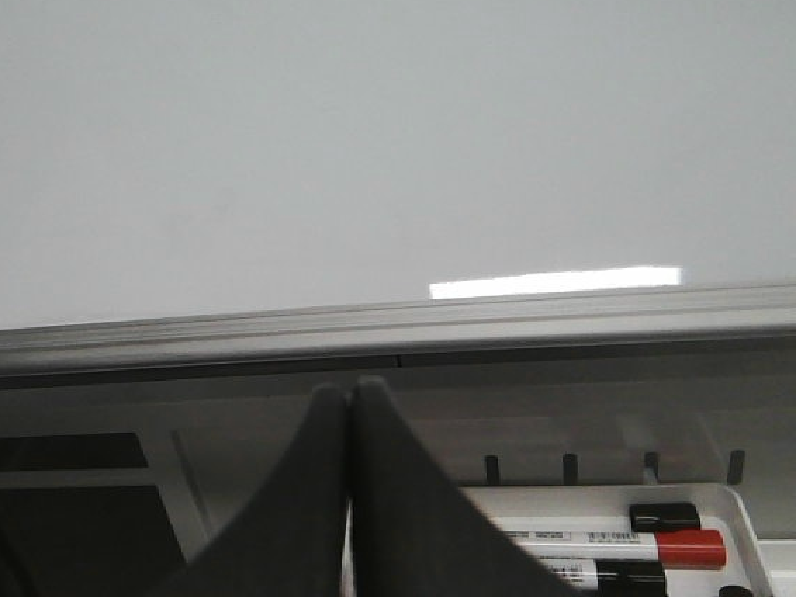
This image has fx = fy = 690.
### Going by the picture from the wrist, should the gripper shift up or shift down to point at the marker located at (x=688, y=548)?
Down

### How far ahead, along the approach direction, is the marker located at (x=688, y=548) from the gripper fingers? Roughly is fine.
16 centimeters

### Which way, and how far, should the hand shift sideways to be centered on the marker located at (x=688, y=548)? Roughly is fine.
Right 16 centimeters

